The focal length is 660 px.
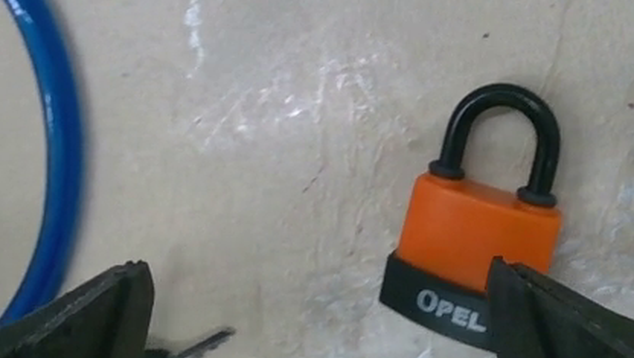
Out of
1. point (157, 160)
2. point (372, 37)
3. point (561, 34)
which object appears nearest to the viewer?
point (561, 34)

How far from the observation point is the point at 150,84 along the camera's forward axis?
0.24m

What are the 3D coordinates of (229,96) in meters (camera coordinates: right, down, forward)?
(-0.030, -0.028, 0.225)

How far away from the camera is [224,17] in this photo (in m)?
0.22

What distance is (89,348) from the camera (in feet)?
0.36

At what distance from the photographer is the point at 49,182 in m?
0.26

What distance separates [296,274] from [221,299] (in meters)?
0.03

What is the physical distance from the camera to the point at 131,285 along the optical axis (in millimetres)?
131

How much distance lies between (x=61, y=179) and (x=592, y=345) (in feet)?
0.69

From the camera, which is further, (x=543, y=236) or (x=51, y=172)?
(x=51, y=172)

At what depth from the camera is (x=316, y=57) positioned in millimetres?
209

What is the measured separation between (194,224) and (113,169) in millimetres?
39

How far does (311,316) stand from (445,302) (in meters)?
0.06

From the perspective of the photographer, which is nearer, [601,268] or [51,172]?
[601,268]

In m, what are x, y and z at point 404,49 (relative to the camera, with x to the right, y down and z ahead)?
(0.026, -0.039, 0.197)

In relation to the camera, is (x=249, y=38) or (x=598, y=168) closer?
(x=598, y=168)

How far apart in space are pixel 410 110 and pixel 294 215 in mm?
55

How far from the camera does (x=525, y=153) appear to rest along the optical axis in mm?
191

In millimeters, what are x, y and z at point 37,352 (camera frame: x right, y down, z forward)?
(-38, 23, 91)

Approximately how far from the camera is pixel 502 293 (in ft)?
0.45

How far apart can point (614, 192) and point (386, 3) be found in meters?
0.09

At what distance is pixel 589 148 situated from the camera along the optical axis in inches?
7.22

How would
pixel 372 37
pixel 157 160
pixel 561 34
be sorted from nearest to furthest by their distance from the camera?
pixel 561 34
pixel 372 37
pixel 157 160
